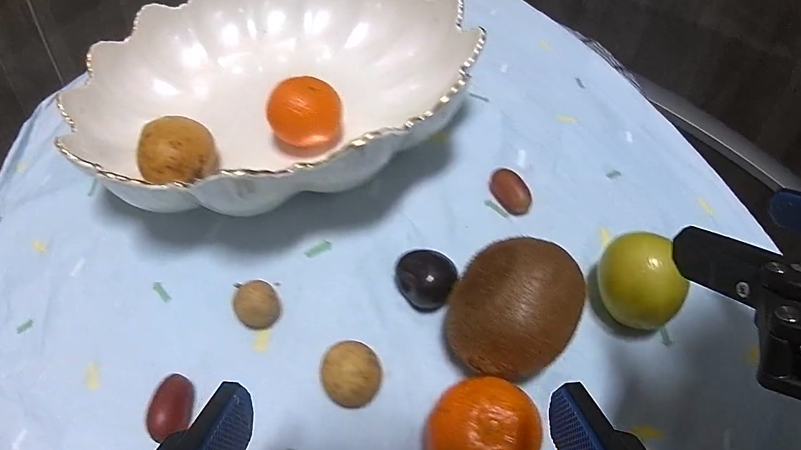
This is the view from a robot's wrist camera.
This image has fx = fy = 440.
Prompt: If you extend the line from the kiwi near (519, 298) through the brownish-yellow fruit near (176, 146) beyond the brownish-yellow fruit near (176, 146), does it keep heading right or left horizontally?
Response: Left.

Prompt: Which is horizontally closer to the left edge of the image, the brownish-yellow fruit near (176, 146) or the kiwi?
Response: The brownish-yellow fruit.

